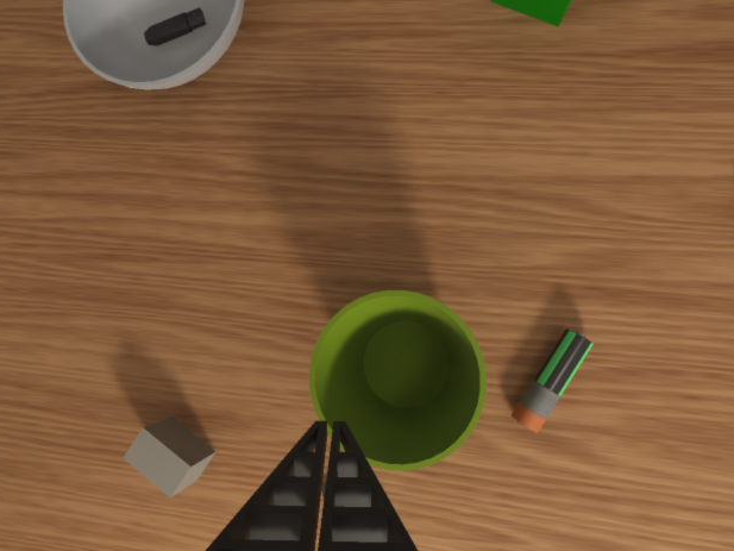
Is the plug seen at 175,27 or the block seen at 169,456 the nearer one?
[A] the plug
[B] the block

B

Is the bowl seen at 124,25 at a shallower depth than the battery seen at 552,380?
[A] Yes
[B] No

B

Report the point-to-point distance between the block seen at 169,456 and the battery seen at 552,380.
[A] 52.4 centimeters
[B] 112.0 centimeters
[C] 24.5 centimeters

C

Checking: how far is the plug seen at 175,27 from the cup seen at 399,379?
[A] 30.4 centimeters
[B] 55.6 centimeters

A

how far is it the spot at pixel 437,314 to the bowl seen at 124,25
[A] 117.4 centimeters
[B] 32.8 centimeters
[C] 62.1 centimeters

B

